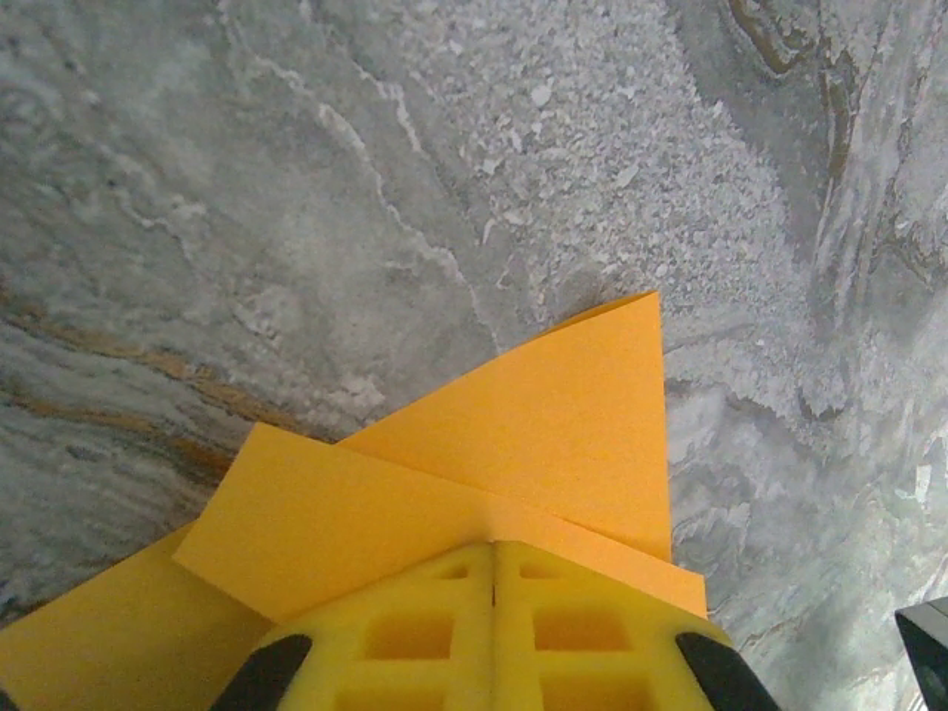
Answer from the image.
(1) distance gripper fingertips→the paper plane at (548, 430) (meters)? Return JSON.
Solution: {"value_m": 0.025}
